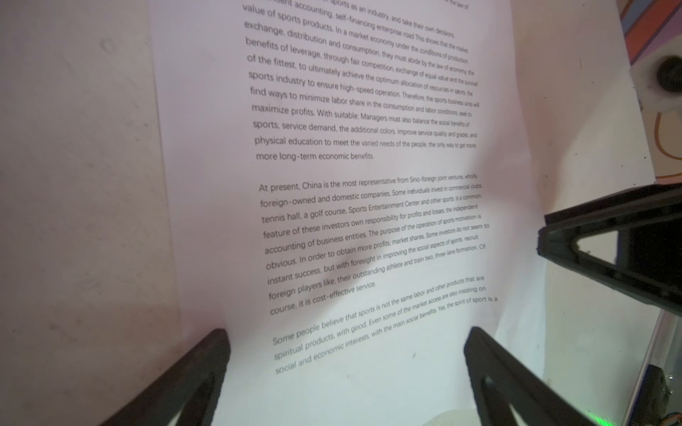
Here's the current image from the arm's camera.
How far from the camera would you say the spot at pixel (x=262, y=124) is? Estimated at 10.1cm.
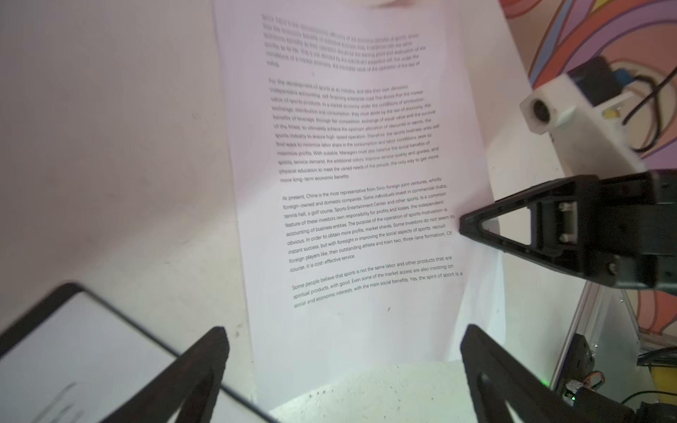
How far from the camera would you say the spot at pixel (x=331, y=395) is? Estimated at 18.8cm.
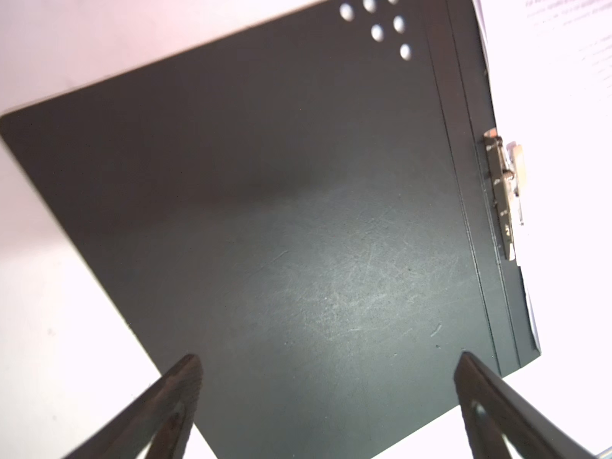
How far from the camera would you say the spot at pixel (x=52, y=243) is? Estimated at 15.0cm.
